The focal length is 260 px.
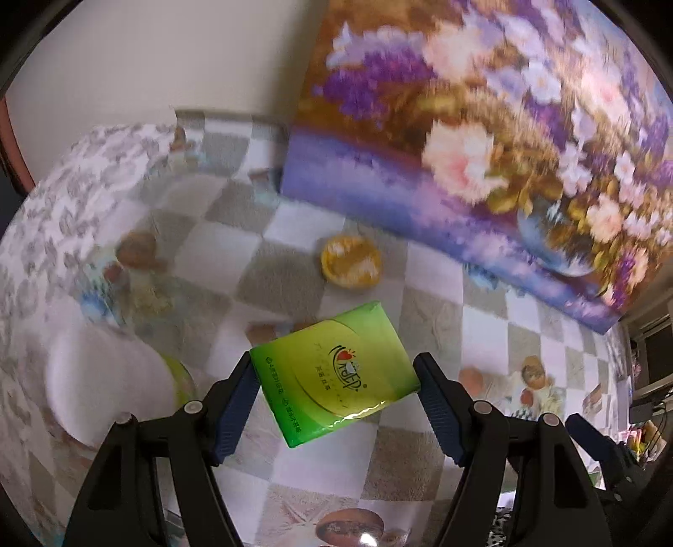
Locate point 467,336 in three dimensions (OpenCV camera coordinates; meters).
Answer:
(0.124, 0.044, 0.217)

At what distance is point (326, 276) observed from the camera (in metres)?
0.203

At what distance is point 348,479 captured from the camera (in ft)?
0.487

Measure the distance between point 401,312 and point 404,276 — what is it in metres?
0.036

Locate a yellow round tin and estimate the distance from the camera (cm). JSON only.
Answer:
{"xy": [351, 261], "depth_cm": 20.4}

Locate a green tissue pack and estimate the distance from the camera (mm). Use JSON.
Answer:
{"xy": [333, 371], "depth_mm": 101}

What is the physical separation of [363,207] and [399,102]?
0.345 feet

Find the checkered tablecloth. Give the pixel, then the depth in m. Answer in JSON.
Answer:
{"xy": [294, 226], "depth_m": 0.230}

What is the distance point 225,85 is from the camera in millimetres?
236

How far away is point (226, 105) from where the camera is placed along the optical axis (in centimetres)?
26.1

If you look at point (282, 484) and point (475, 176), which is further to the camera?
point (475, 176)

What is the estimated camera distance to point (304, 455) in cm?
15.1

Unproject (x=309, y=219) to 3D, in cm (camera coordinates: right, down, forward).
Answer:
(-2.4, -6.5, 23.7)

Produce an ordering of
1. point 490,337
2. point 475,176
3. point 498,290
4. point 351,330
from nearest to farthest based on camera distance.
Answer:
1. point 351,330
2. point 475,176
3. point 490,337
4. point 498,290

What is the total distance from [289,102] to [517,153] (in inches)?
10.49

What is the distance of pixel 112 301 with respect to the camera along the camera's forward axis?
0.162 meters

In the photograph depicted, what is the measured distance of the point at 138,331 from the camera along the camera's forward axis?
0.524ft

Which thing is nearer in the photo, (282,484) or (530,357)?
(282,484)

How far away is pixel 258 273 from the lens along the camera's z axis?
0.203 m

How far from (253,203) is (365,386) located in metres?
0.204
